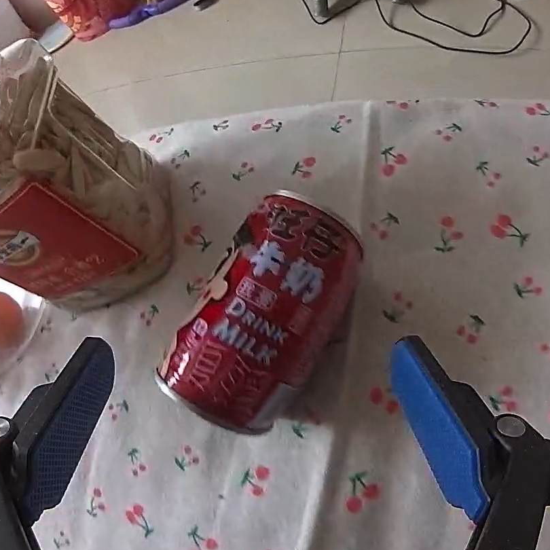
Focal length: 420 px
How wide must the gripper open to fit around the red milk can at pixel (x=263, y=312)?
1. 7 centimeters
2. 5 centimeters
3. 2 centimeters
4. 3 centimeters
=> 2.
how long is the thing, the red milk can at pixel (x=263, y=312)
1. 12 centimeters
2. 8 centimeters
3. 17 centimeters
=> 2.
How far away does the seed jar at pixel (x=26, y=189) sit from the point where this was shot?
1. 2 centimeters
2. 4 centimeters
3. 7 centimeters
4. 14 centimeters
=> 4.
